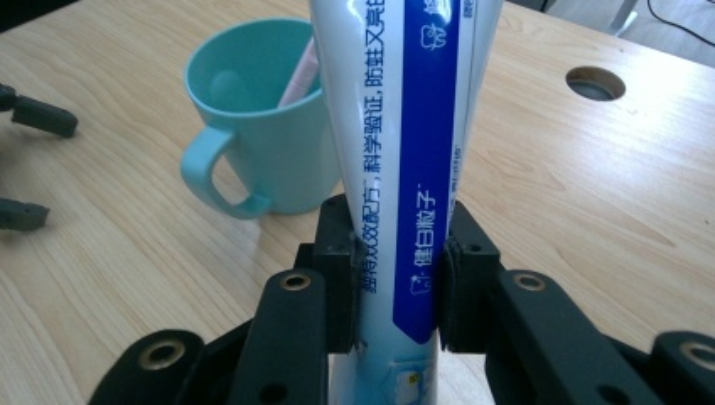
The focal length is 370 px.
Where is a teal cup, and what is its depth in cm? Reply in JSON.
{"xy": [260, 127], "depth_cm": 17.9}
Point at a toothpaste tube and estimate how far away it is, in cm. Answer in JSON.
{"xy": [405, 144], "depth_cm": 7.2}
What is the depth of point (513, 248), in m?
0.239
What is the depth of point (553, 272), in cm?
22.9
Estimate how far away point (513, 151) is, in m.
0.287
